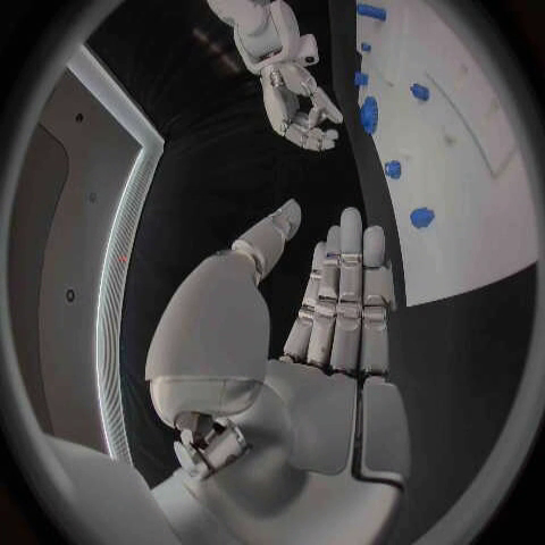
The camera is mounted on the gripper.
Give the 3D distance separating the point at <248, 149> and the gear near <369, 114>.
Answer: 0.898 meters.
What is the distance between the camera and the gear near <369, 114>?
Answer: 0.201 meters.
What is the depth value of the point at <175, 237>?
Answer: 0.900 meters.
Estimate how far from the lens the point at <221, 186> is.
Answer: 0.888 meters.
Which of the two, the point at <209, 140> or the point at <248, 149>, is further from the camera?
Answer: The point at <209, 140>.
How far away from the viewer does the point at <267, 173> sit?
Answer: 0.822 meters.
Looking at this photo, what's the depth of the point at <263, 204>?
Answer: 0.780 meters.
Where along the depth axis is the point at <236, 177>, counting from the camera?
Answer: 0.873 meters.
